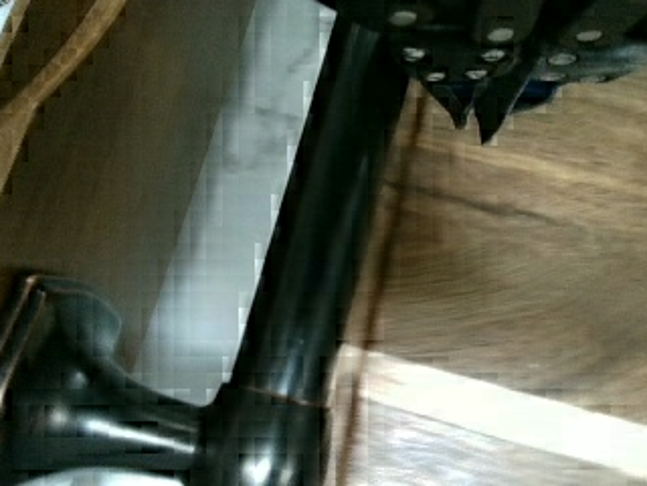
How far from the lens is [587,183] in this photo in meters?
0.208

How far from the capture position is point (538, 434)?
189 mm

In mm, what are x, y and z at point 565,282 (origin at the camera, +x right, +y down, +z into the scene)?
(79, 13, 200)

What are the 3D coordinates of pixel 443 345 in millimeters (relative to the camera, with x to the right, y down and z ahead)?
(38, 32, 197)

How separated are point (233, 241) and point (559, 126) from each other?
0.121 metres

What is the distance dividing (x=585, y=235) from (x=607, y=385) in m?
0.048

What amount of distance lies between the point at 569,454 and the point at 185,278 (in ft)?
0.442

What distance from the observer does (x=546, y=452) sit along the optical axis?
0.187 meters

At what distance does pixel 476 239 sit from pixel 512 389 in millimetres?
49

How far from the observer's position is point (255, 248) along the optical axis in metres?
0.219

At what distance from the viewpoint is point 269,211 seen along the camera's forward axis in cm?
22.3

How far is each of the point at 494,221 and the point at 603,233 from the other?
3.6 centimetres

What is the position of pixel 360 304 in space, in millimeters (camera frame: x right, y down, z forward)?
(12, 20, 200)

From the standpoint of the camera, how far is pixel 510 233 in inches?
8.07

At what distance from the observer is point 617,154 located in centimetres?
21.1

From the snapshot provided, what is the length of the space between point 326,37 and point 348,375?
0.415 ft

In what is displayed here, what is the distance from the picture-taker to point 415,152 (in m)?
0.213

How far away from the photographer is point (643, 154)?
210mm
